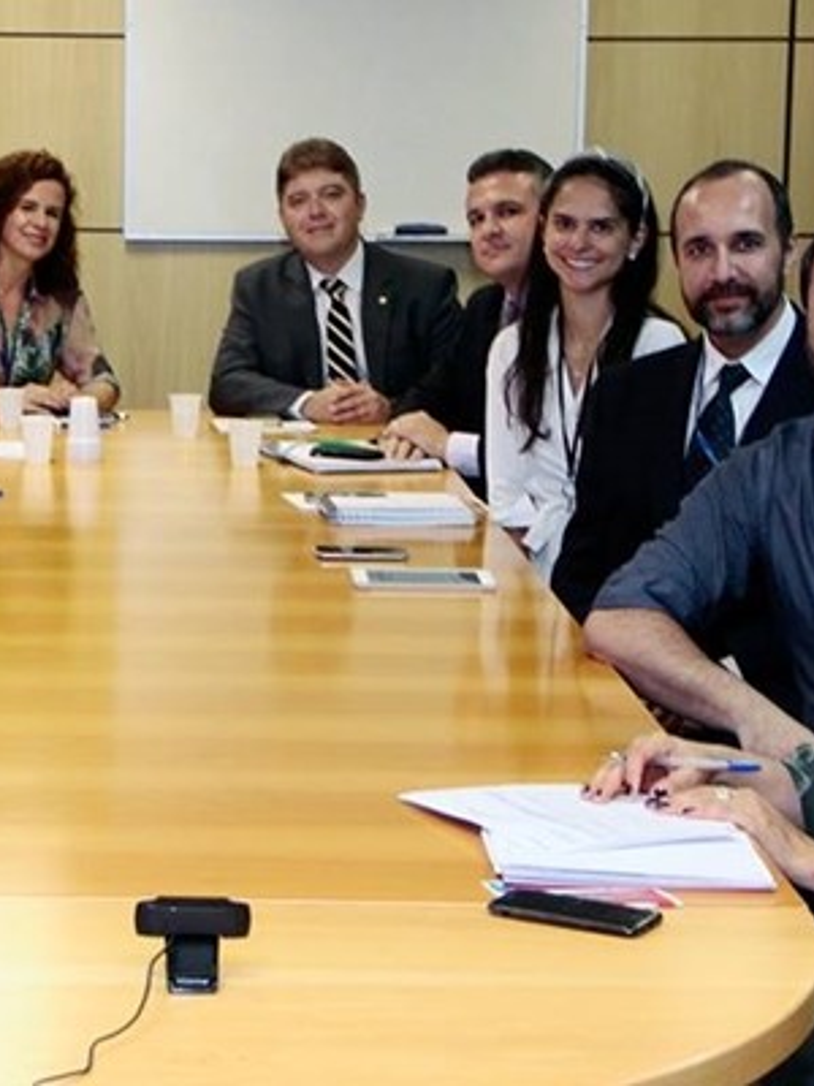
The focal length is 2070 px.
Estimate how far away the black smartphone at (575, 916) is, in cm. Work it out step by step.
Opposite edges: (493, 898), (657, 926)
Physical size across the view ≈ 13.4 cm
Size in the image = √((657 − 493)² + (926 − 898)²) = 166 px
Depth = focal length × physical size / size in the image = 2070 × 13.4 / 166 = 167.1 cm
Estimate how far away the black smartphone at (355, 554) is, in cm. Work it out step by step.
Opposite edges: (313, 553), (408, 553)
Physical size across the view ≈ 15.5 cm
Size in the image = 408 − 313 = 95 px
Depth = focal length × physical size / size in the image = 2070 × 15.5 / 95 = 337.7 cm
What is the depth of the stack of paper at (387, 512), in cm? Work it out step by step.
Opposite edges: (319, 509), (473, 509)
Physical size across the view ≈ 27.9 cm
Size in the image = 473 − 319 = 154 px
Depth = focal length × physical size / size in the image = 2070 × 27.9 / 154 = 375.0 cm
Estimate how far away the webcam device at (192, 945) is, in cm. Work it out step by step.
Opposite edges: (133, 921), (251, 921)
Physical size across the view ≈ 8.7 cm
Size in the image = 251 − 133 = 118 px
Depth = focal length × physical size / size in the image = 2070 × 8.7 / 118 = 152.6 cm
